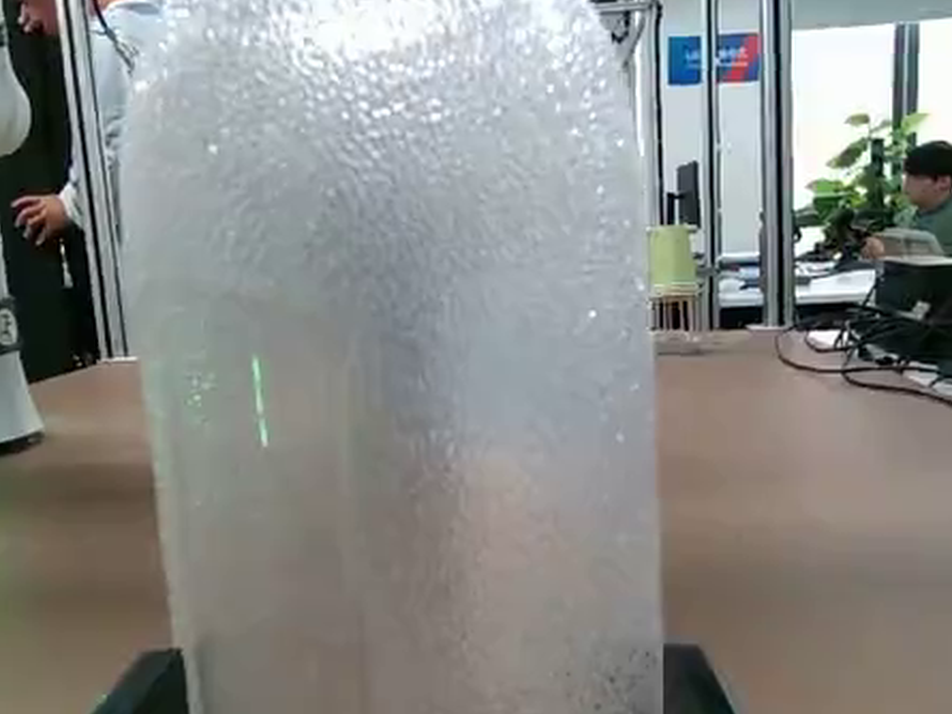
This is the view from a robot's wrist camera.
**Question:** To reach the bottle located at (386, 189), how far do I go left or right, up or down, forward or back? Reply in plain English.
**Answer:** Estimate: 0.1 inches to the left, 3.3 inches up and 1.3 inches back.

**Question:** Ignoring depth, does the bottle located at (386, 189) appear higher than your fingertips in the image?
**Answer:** Yes.

